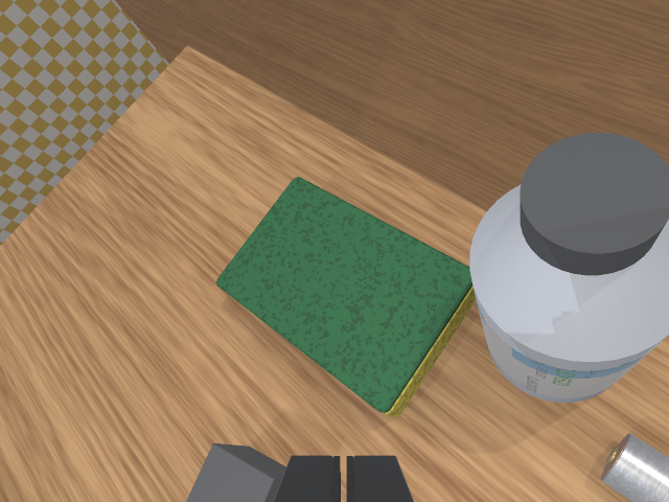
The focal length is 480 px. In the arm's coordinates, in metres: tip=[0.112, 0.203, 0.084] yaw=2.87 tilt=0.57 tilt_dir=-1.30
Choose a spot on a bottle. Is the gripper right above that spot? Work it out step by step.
Bottle: at (576, 267)
Going straight down, the gripper lands at: (444, 478)
Error right in the picture ≈ 0.049 m
Error up in the picture ≈ 0.045 m
Picture right, in the arm's axes = (cos(yaw), sin(yaw)) = (cos(2.87), sin(2.87)) = (-0.963, 0.268)
Picture up, in the arm's axes = (-sin(yaw), cos(yaw)) = (-0.268, -0.963)
Move = error right × picture right + error up × picture up = 0.049 × (-0.963, 0.268) + 0.045 × (-0.268, -0.963) = (-0.059, -0.030) m
Target = tip + move = (0.112, 0.203) + (-0.059, -0.030) = (0.053, 0.173) m
Distance to move = √((-0.059)² + (-0.030)²) = 0.066 m
Lined up (within 0.02 m)? 0.066 ≥ 0.02, so no
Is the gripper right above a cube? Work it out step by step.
Cube: at (236, 476)
Going straight down, the gripper lands at: (444, 478)
Error right in the picture ≈ -0.083 m
Error up in the picture ≈ 0.000 m
Picture right, in the arm's axes = (cos(yaw), sin(yaw)) = (cos(2.87), sin(2.87)) = (-0.963, 0.268)
Picture up, in the arm's axes = (-sin(yaw), cos(yaw)) = (-0.268, -0.963)
Move = error right × picture right + error up × picture up = -0.083 × (-0.963, 0.268) + 0.000 × (-0.268, -0.963) = (0.080, -0.022) m
Target = tip + move = (0.112, 0.203) + (0.080, -0.022) = (0.192, 0.181) m
Distance to move = √(0.080² + (-0.022)²) = 0.083 m
Lined up (within 0.02 m)? 0.083 ≥ 0.02, so no
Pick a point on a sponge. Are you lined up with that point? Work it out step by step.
Sponge: at (350, 293)
Going straight down, the gripper lands at: (444, 478)
Error right in the picture ≈ -0.033 m
Error up in the picture ≈ 0.079 m
Picture right, in the arm's axes = (cos(yaw), sin(yaw)) = (cos(2.87), sin(2.87)) = (-0.963, 0.268)
Picture up, in the arm's axes = (-sin(yaw), cos(yaw)) = (-0.268, -0.963)
Move = error right × picture right + error up × picture up = -0.033 × (-0.963, 0.268) + 0.079 × (-0.268, -0.963) = (0.011, -0.085) m
Target = tip + move = (0.112, 0.203) + (0.011, -0.085) = (0.123, 0.118) m
Distance to move = √(0.011² + (-0.085)²) = 0.086 m
Lined up (within 0.02 m)? 0.086 ≥ 0.02, so no
